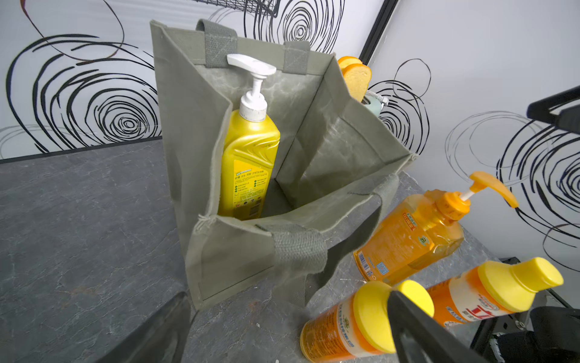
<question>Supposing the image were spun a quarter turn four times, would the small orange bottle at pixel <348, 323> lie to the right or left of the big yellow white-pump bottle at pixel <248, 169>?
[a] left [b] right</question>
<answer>[b] right</answer>
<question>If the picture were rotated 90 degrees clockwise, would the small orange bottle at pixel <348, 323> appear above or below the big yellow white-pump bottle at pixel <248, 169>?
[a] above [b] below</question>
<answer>[b] below</answer>
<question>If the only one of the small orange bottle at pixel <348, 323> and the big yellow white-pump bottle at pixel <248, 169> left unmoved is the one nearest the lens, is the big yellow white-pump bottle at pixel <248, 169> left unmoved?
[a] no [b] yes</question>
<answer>[a] no</answer>
